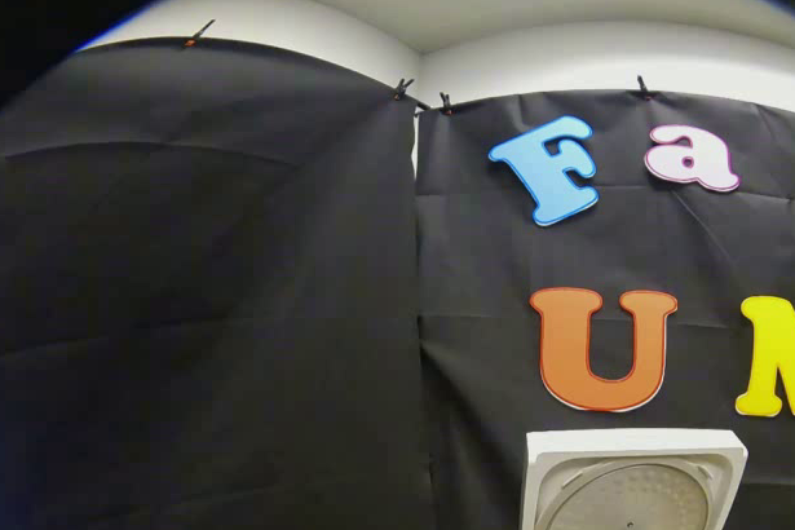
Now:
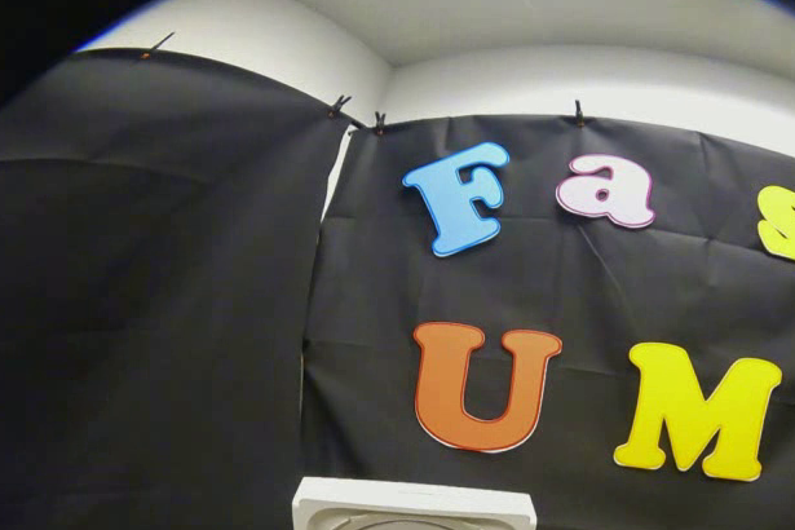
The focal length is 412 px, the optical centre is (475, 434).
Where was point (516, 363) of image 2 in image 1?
[636, 323]
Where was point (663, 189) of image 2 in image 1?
[740, 155]
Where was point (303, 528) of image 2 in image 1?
[536, 484]
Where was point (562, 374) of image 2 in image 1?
[680, 330]
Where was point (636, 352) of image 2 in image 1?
[747, 305]
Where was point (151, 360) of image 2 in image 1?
[263, 345]
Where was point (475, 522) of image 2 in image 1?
[696, 460]
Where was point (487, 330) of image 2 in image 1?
[604, 293]
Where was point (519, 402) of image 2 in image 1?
[643, 360]
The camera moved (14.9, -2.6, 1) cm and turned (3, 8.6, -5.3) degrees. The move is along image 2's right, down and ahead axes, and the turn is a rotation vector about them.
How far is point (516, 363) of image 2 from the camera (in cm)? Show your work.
In image 1: (636, 323)
Lens distortion: too large to triangulate
Estimated depth ≈ 80.8 cm
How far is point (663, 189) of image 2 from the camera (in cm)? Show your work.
In image 1: (740, 155)
Lens distortion: too large to triangulate
Estimated depth ≈ 67.0 cm
